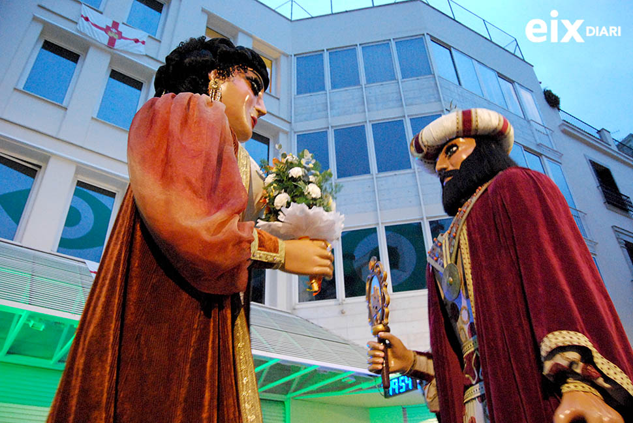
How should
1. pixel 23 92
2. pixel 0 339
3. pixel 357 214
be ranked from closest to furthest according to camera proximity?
pixel 0 339 → pixel 23 92 → pixel 357 214

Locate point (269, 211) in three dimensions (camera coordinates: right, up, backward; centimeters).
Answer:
(-20, 0, -173)

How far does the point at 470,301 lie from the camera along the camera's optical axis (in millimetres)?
2088

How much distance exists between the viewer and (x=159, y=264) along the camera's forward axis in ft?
4.37

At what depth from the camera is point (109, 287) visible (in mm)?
1198

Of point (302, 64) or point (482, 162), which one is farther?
point (302, 64)

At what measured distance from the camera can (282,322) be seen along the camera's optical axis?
8.44 m

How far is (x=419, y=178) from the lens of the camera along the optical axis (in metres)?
11.1

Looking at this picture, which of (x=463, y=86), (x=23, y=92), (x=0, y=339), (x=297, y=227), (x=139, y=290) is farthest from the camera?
(x=463, y=86)

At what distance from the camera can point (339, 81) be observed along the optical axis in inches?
514

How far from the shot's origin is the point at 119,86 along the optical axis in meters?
9.93

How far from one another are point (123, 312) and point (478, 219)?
5.59ft

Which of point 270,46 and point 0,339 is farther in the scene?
point 270,46

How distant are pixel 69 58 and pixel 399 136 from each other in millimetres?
8676

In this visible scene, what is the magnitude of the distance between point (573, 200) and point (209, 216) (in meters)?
15.1

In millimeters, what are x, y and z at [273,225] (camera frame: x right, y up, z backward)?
(-171, -57, -1615)

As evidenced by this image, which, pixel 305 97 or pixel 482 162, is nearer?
pixel 482 162

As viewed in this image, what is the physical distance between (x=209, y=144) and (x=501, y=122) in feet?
6.78

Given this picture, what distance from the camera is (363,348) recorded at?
29.1 ft

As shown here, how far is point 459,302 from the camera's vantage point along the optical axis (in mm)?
2217

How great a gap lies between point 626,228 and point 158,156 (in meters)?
17.3

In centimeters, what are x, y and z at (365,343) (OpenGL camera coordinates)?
(110, -300, -916)

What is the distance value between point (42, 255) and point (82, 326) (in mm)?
6958
